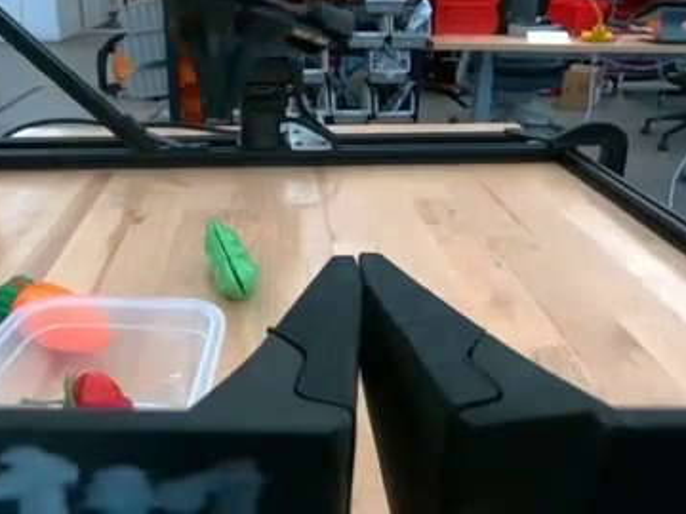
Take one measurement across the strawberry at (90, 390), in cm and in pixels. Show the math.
Physical size ≈ 2.9 cm
Opposite edges: (65, 390), (121, 390)
Size in the image = 121 - 65 = 56 px
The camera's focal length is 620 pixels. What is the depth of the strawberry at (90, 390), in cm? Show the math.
Distance = focal length · physical size / size in the image = 620 · 2.9 / 56 = 32.1 cm
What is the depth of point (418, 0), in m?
2.01
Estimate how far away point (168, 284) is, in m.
0.47
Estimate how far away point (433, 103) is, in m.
3.32
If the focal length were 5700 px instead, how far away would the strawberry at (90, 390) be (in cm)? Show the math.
Distance = focal length · physical size / size in the image = 5700 · 2.9 / 56 = 295.2 cm
